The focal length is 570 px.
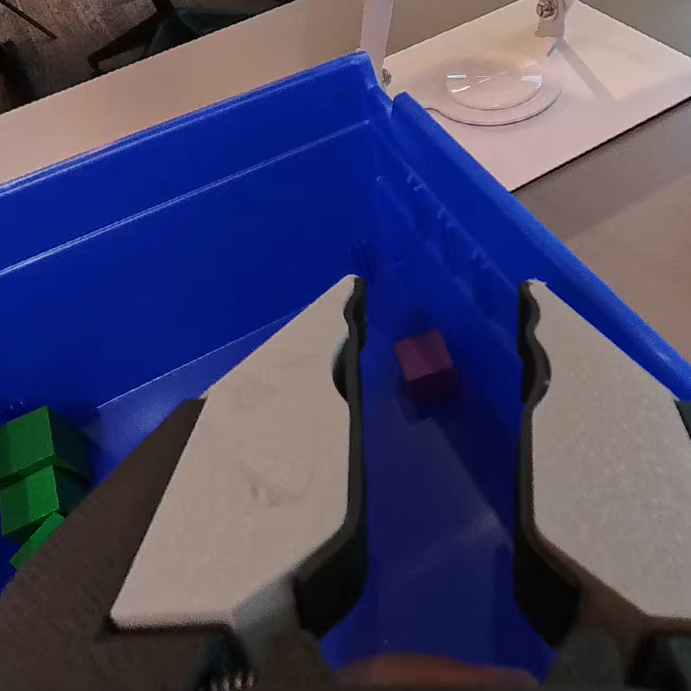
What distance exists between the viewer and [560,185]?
0.296 meters

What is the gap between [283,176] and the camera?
234 mm

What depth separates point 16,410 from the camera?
0.264 meters

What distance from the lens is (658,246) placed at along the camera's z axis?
0.257 m

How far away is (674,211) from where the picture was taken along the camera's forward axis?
266 mm

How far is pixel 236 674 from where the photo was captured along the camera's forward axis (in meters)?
0.070

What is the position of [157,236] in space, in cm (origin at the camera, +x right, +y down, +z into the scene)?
(-6.8, -4.2, 23.5)

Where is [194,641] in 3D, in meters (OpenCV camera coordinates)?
(-0.015, 0.031, 0.065)

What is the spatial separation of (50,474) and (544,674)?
0.190m

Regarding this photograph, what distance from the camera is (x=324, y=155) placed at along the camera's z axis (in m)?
0.234

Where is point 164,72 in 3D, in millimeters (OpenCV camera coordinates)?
(-129, -206, 457)

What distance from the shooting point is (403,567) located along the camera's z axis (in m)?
0.204

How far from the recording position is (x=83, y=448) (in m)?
0.264
